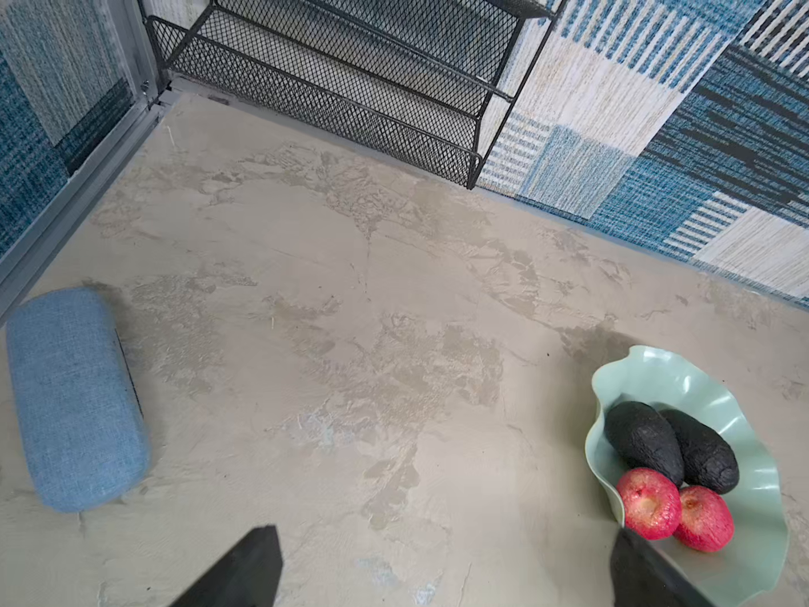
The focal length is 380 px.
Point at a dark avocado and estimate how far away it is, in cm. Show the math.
Pixel: (641, 436)
Edge pixels: (627, 463), (668, 424)
Size in pixels = √((668 − 627)² + (463 − 424)²) = 57 px
Real size ≈ 5.6 cm
Distance from the camera = focal length × real size / size in pixels = 380 × 5.6 / 57 = 37.3 cm
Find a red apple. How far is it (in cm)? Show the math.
Pixel: (648, 491)
Edge pixels: (624, 508), (678, 497)
Size in pixels = √((678 − 624)² + (508 − 497)²) = 55 px
Real size ≈ 4.8 cm
Distance from the camera = focal length × real size / size in pixels = 380 × 4.8 / 55 = 33.2 cm
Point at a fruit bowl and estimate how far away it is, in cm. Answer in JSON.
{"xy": [652, 377], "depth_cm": 43.6}
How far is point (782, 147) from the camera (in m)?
0.513
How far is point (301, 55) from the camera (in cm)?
44.3
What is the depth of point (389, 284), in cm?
43.3
